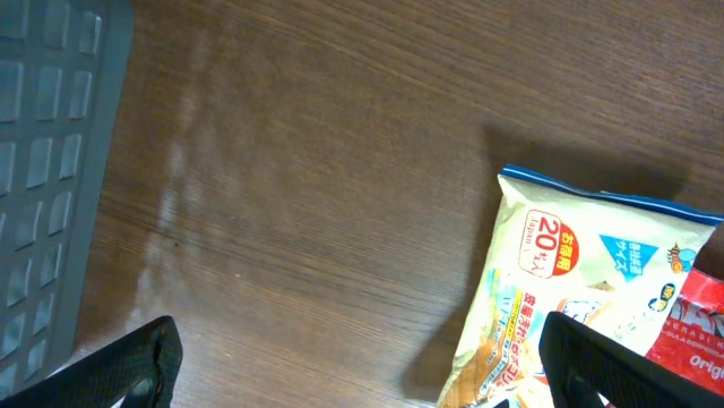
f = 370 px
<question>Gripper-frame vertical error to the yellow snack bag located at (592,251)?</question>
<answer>4.6 centimeters down.</answer>
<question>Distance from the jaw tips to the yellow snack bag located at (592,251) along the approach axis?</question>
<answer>11.0 centimeters.</answer>
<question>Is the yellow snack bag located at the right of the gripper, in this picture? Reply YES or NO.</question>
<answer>YES.</answer>
